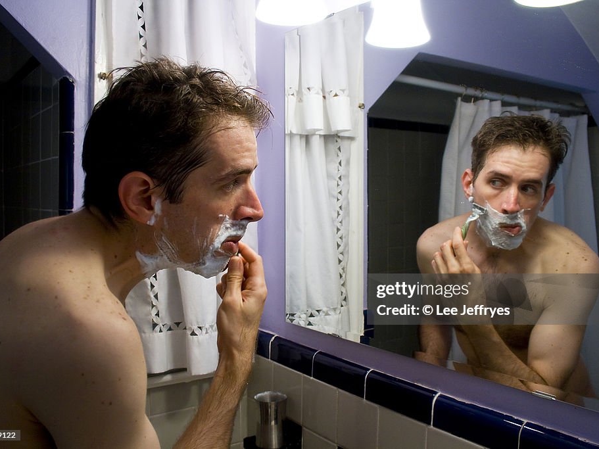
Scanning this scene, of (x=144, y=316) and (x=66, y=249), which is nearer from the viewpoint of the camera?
(x=66, y=249)

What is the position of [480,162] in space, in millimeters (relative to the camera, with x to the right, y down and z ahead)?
(291, -99, 818)

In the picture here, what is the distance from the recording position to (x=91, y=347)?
24.5 inches

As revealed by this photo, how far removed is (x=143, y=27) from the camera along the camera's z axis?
1.26m

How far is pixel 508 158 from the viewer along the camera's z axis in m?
0.78

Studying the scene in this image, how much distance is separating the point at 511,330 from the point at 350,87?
0.59 metres

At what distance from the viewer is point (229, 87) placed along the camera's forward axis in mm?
912

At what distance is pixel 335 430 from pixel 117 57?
1008mm

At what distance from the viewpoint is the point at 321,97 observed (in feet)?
3.92

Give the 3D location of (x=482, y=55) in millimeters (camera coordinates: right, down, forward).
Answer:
(293, -271, 818)

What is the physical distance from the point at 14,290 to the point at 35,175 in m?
1.19

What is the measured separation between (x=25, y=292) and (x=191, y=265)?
313 mm

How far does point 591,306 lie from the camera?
69 cm

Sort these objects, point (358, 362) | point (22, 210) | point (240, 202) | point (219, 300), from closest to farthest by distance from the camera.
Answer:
point (240, 202), point (358, 362), point (219, 300), point (22, 210)

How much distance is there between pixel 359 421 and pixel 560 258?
555 millimetres

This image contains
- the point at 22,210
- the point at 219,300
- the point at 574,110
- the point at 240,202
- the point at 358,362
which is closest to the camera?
the point at 574,110

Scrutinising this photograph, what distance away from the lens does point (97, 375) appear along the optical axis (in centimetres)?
62

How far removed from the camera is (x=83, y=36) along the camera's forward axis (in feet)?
4.05

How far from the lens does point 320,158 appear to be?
1.21 m

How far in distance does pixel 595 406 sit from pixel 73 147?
1.18 meters

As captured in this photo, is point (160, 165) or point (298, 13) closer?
point (160, 165)

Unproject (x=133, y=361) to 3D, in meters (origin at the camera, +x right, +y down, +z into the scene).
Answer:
(-0.21, 0.18, 0.66)
